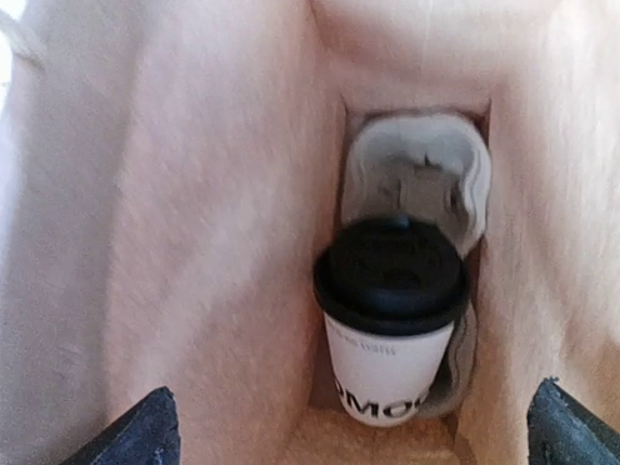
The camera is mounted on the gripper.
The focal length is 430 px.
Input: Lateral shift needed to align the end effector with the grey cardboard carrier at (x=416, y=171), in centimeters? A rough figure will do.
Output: 4 centimeters right
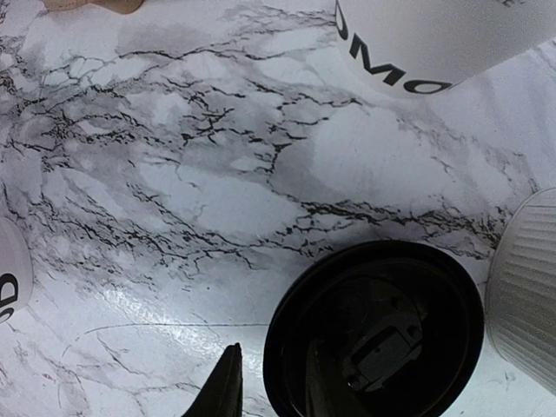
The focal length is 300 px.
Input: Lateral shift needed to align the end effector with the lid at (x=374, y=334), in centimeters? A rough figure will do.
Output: 4 centimeters right
